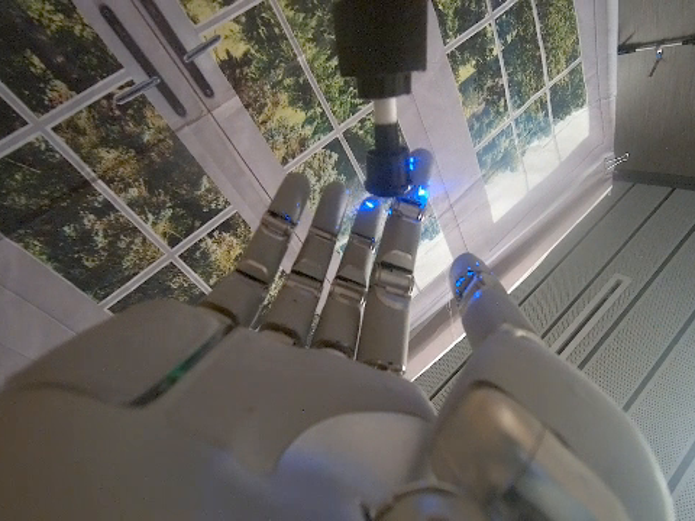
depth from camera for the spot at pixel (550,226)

Its depth is about 882 mm.

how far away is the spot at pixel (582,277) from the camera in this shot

Roughly 1482 mm.

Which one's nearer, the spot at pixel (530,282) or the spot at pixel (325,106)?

Looks like the spot at pixel (325,106).

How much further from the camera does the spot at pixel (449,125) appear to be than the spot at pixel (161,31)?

215 mm.

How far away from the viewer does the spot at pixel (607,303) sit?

The camera is 1340 mm from the spot at pixel (607,303).

